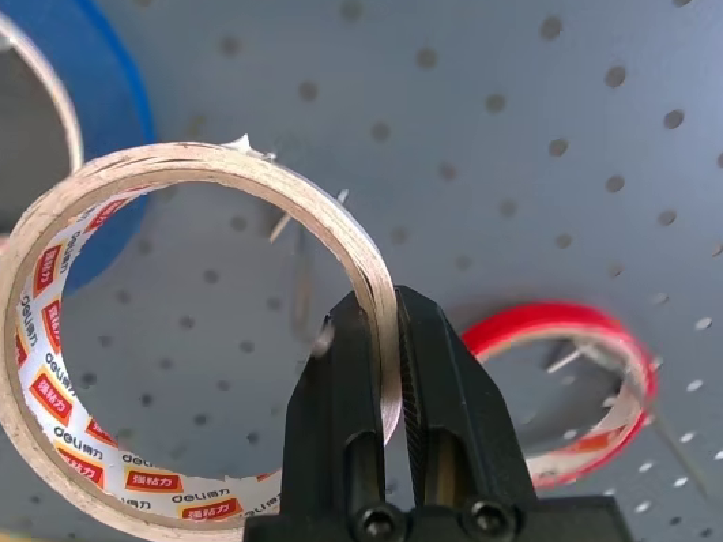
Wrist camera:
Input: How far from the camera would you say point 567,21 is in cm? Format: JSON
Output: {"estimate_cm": 18.3}
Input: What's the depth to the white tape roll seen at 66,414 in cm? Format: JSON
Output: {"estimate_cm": 13.7}
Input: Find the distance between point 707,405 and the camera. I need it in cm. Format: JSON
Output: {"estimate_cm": 27.0}
